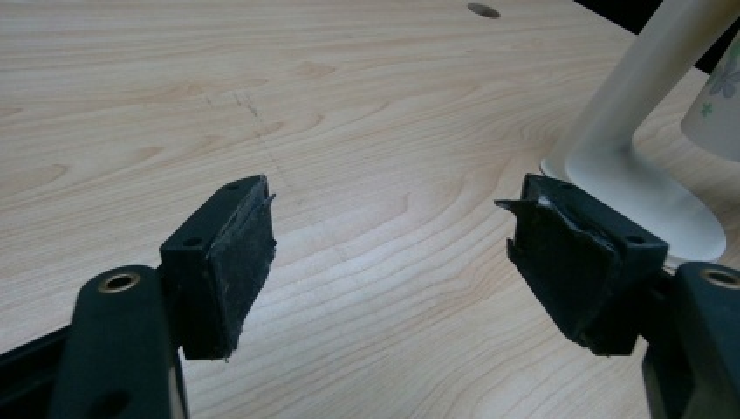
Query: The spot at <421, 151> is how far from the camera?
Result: 29.7 cm
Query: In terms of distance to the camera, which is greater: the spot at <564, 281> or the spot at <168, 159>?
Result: the spot at <168, 159>
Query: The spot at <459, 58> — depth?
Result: 41.8 cm
